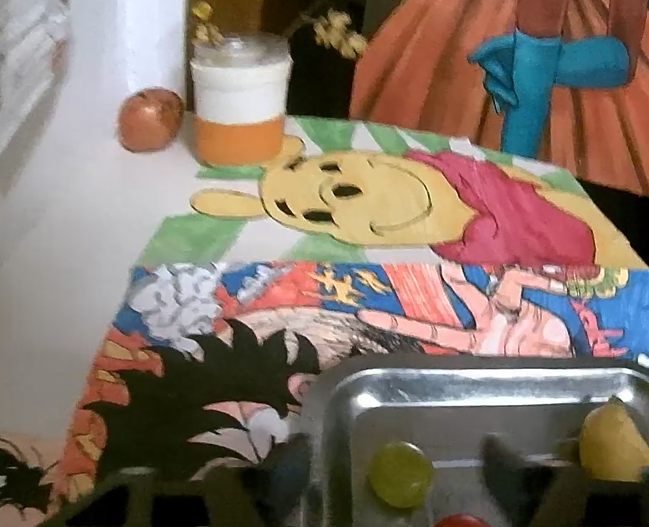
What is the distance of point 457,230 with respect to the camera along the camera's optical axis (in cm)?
34.6

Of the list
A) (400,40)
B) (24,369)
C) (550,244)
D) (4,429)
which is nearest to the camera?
(4,429)

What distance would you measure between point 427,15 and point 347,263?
1.615 feet

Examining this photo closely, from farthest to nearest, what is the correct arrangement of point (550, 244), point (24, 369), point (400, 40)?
point (400, 40) → point (550, 244) → point (24, 369)

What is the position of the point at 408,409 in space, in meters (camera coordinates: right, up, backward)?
(0.039, -0.069, -0.209)

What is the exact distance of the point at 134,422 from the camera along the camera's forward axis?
0.195 meters

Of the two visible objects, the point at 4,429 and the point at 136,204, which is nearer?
the point at 4,429

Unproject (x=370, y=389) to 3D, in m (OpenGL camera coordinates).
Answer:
(0.021, -0.059, -0.212)

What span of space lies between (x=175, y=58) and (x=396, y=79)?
34.3 centimetres

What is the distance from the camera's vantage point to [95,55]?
377mm

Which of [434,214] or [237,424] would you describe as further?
[434,214]

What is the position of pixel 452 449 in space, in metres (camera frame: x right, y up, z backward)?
(0.057, -0.084, -0.192)

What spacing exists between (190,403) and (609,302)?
25.8cm

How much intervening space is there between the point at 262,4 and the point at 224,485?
45.3 centimetres

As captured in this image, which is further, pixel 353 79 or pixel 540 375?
pixel 353 79

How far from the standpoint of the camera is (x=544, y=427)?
200mm

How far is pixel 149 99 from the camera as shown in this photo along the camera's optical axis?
1.325 ft

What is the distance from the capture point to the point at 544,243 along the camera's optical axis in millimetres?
336

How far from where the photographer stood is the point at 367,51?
2.085 ft

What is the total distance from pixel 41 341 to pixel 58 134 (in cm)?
20.5

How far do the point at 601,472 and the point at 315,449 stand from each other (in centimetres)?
12.6

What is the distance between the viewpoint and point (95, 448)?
0.596ft

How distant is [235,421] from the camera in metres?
0.201
